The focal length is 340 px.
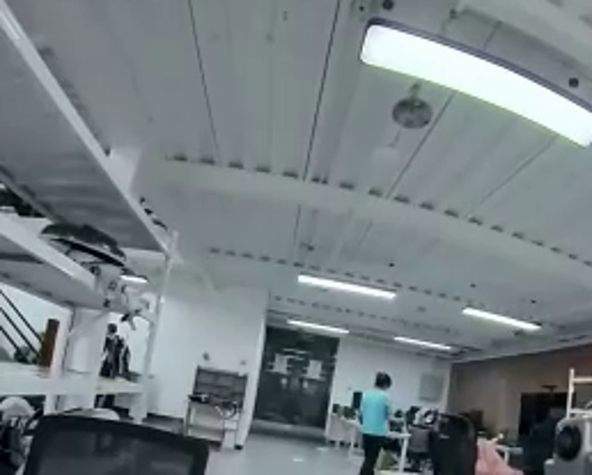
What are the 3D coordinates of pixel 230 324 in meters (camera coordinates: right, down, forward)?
(-0.908, 1.161, 4.638)

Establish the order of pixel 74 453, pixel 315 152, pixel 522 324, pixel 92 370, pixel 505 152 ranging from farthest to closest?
pixel 522 324 > pixel 315 152 > pixel 505 152 > pixel 92 370 > pixel 74 453

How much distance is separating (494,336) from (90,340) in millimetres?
5214

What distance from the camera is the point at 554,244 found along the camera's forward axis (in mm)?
2915

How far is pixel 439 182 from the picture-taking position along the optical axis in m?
2.68

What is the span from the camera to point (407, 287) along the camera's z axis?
4.58 meters

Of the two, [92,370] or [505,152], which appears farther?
[505,152]

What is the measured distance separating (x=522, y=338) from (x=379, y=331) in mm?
2272

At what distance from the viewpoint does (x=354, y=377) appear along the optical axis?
4.61 meters

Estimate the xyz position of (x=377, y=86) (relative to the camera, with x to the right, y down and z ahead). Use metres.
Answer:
(0.455, -0.892, 2.063)

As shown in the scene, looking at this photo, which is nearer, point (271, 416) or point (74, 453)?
point (74, 453)

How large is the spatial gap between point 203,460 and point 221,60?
208.8cm

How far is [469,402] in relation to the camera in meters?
4.84

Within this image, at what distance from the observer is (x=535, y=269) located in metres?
3.10

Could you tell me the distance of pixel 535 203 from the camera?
2534 millimetres

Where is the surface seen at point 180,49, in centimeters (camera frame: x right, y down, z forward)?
(-64.6, -111.9, 201.3)

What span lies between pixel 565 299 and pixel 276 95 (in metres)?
4.04

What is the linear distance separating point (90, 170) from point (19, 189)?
513 millimetres

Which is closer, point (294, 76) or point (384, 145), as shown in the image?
point (294, 76)

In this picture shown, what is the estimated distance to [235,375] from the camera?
4.40 m

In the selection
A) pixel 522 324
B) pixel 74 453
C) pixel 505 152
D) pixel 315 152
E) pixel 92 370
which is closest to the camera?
pixel 74 453

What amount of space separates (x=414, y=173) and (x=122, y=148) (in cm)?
210.8

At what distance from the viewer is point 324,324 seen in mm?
4748
